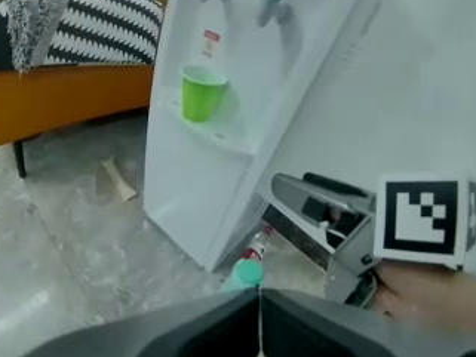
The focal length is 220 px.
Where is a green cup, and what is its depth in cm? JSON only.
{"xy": [206, 95], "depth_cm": 32.7}
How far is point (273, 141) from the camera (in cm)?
33.5
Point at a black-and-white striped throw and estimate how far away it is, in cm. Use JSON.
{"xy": [104, 24], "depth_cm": 47.5}
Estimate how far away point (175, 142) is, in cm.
45.5
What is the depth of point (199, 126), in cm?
36.3
